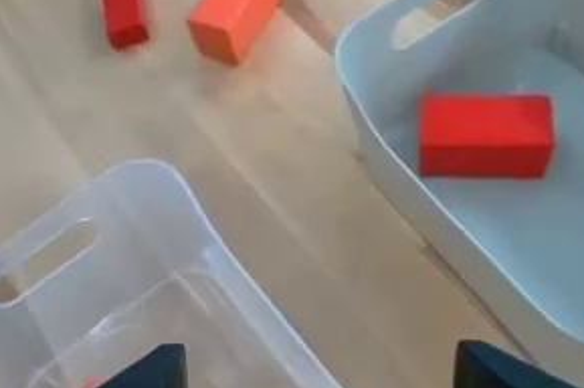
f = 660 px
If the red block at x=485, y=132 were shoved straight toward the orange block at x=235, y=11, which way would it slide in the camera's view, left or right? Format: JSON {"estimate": "left"}
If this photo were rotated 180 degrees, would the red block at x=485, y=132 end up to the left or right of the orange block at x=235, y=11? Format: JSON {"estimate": "left"}
